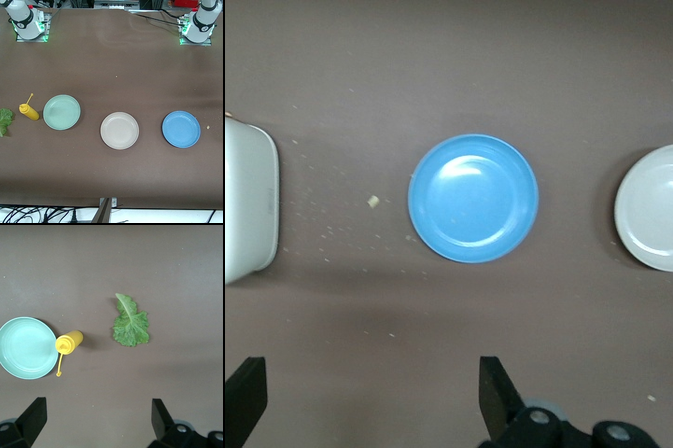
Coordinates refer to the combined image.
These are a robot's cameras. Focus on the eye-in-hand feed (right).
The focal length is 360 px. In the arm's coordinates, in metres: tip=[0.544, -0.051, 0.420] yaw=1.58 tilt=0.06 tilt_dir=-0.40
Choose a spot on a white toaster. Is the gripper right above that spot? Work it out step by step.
White toaster: at (235, 206)
Where the gripper would land: (397, 228)
Offset right in the image ≈ -0.194 m
Offset up in the image ≈ 0.053 m
Image right, in the arm's axes = (cos(yaw), sin(yaw)) = (cos(1.58), sin(1.58)) = (-0.009, 1.000)
Image up, in the arm's axes = (-sin(yaw), cos(yaw)) = (-1.000, -0.009)
Move = offset right * image right + offset up * image up = -0.194 * (-0.009, 1.000) + 0.053 * (-1.000, -0.009) = (-0.051, -0.194) m
Goal = tip + move = (0.544, -0.051) + (-0.051, -0.194) = (0.493, -0.245) m
Distance to move = sqrt((-0.051)^2 + (-0.194)^2) = 0.201 m
Lined up (within 0.02 m)? 0.201 >= 0.02, so no
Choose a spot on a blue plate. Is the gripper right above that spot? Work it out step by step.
Blue plate: at (473, 198)
Where the gripper would land: (397, 228)
Offset right in the image ≈ 0.122 m
Offset up in the image ≈ 0.047 m
Image right, in the arm's axes = (cos(yaw), sin(yaw)) = (cos(1.58), sin(1.58)) = (-0.009, 1.000)
Image up, in the arm's axes = (-sin(yaw), cos(yaw)) = (-1.000, -0.009)
Move = offset right * image right + offset up * image up = 0.122 * (-0.009, 1.000) + 0.047 * (-1.000, -0.009) = (-0.048, 0.122) m
Goal = tip + move = (0.544, -0.051) + (-0.048, 0.122) = (0.496, 0.071) m
Distance to move = sqrt((-0.048)^2 + 0.122^2) = 0.131 m
Lined up (within 0.02 m)? 0.131 >= 0.02, so no
